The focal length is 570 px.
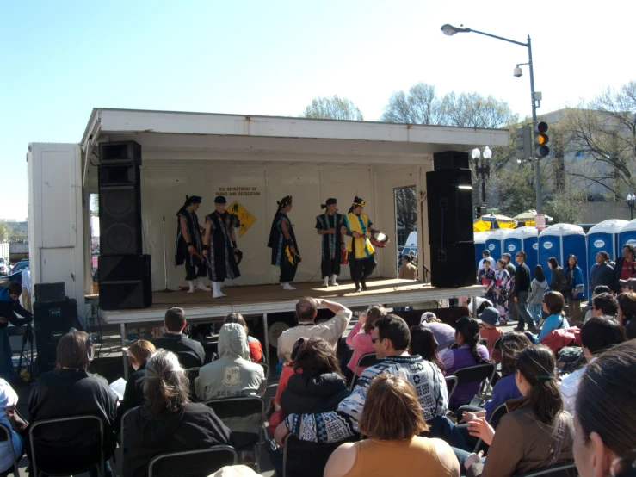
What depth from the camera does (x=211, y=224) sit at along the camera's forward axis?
8.81 meters

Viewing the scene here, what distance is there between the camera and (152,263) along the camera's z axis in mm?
10344

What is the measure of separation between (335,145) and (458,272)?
9.16 feet

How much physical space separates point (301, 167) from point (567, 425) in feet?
30.3

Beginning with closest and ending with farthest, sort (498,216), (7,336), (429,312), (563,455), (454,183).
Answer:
(563,455) → (429,312) → (7,336) → (454,183) → (498,216)

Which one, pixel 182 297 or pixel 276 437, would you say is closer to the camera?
pixel 276 437

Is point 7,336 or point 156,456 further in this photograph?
point 7,336

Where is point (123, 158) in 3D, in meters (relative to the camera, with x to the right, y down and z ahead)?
(-2.45, -1.00, 7.16)

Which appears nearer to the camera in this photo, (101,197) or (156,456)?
(156,456)

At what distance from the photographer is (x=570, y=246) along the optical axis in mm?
14531

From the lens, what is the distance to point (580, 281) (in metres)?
11.3

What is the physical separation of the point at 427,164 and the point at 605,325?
6.75 m

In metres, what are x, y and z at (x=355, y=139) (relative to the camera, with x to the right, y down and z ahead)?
(0.54, -1.43, 8.23)

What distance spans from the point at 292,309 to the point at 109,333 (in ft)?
9.88

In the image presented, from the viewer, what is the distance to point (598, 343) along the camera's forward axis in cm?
350

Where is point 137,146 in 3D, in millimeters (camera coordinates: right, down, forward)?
(-2338, -1186, 7344)

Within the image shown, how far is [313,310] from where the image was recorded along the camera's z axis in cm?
494

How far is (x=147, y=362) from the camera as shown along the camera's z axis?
2.93 metres

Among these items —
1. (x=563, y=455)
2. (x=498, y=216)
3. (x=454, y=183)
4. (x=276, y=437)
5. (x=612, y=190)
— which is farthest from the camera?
(x=612, y=190)

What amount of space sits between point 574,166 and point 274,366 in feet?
108

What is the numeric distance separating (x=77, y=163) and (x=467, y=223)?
5896 millimetres

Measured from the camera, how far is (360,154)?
9461 millimetres

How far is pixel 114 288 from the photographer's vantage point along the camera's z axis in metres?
7.18
